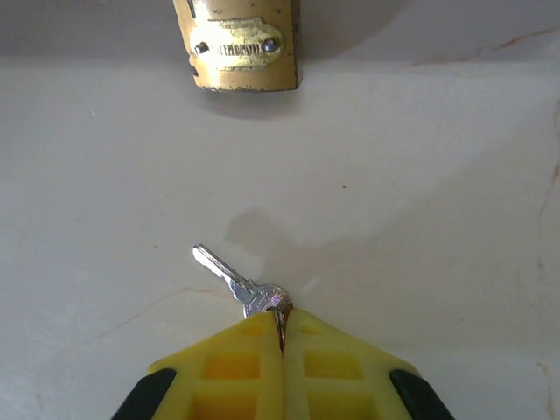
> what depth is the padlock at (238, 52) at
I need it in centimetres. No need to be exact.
Approximately 9 cm
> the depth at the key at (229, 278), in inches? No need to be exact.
Approximately 4 in
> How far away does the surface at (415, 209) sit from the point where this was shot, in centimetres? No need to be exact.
Approximately 9 cm
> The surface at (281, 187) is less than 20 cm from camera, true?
Yep
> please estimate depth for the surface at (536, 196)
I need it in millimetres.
Approximately 85 mm
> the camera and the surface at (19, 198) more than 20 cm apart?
Nope
